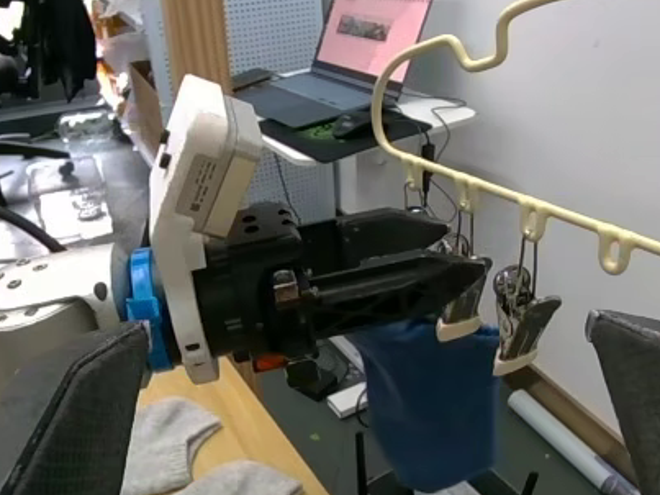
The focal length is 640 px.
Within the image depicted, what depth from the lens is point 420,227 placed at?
0.919ft

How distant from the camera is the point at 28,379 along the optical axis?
0.077 m

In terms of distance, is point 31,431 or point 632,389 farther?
point 632,389

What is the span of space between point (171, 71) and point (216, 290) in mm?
341

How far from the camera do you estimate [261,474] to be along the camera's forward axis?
452 mm

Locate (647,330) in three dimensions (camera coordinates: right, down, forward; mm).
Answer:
(46, 12, 93)

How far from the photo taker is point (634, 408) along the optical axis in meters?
0.095

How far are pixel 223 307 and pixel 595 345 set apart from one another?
153 millimetres

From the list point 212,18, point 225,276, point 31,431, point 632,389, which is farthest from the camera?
point 212,18

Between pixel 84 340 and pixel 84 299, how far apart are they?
0.477 feet

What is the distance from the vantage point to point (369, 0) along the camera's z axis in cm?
147.2

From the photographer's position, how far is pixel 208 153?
0.205m

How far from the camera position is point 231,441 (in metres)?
0.487

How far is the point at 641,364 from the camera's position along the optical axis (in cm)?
9.3

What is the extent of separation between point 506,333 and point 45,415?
224mm

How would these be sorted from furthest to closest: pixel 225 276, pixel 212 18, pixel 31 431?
1. pixel 212 18
2. pixel 225 276
3. pixel 31 431

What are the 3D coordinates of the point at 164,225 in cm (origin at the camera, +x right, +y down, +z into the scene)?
(-5.7, -0.7, 21.9)

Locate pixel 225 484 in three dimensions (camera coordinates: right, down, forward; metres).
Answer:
(-0.075, 0.168, 0.445)

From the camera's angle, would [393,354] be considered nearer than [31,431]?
No

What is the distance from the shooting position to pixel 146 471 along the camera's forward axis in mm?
462

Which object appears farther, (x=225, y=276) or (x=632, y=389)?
(x=225, y=276)

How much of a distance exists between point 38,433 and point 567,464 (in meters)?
1.368

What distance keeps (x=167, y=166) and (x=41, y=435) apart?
0.529 ft
